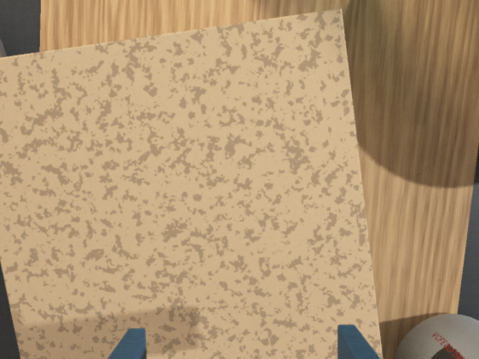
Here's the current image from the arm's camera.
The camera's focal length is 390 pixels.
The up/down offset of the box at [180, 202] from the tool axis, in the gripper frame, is 4.7 cm up.
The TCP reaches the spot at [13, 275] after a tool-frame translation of 9.5 cm left, 1.7 cm up and 2.9 cm forward.
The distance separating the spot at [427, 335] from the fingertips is 15.7 cm.
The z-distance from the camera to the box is 16.1 cm.
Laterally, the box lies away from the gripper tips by 2.5 cm left.
